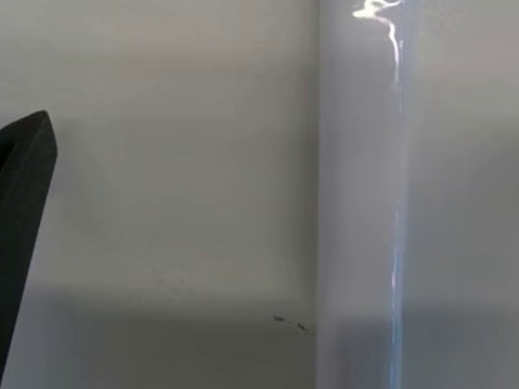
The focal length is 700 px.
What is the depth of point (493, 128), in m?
0.138
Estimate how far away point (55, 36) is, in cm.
13.3
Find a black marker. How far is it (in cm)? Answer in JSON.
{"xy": [362, 201], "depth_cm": 12.7}
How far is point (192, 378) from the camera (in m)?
0.140
